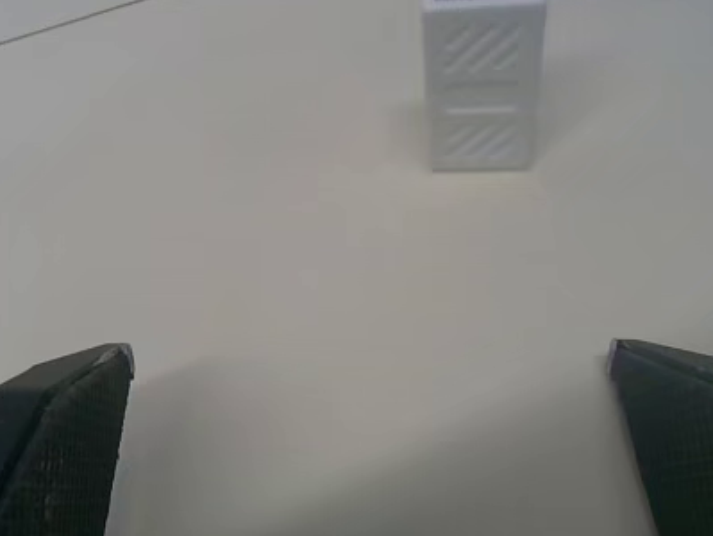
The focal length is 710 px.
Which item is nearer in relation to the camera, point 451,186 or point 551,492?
point 551,492

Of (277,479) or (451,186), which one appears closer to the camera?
(277,479)

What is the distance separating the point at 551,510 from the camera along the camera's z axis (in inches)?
3.69

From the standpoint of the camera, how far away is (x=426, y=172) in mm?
142

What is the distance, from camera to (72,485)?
74 millimetres

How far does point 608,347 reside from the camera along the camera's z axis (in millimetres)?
110

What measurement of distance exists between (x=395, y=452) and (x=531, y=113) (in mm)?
66

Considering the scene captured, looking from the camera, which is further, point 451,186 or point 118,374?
point 451,186

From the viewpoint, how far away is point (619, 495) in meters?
0.094

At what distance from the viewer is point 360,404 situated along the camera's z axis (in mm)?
106

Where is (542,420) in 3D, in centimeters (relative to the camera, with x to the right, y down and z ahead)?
(2.7, 2.2, 10.3)

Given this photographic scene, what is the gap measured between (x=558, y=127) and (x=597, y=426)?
6.7 centimetres

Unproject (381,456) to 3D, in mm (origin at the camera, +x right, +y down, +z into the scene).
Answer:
(4, 27, 100)

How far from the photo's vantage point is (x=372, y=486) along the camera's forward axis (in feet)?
0.319

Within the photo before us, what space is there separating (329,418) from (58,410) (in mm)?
43

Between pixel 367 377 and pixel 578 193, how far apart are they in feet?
0.184

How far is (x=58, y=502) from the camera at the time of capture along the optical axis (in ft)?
0.228

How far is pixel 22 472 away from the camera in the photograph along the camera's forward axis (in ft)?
0.203

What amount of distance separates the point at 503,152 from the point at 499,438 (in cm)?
5.8

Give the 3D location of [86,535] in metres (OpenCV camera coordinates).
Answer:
(-0.031, 0.031, 0.078)

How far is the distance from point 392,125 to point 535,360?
63 mm
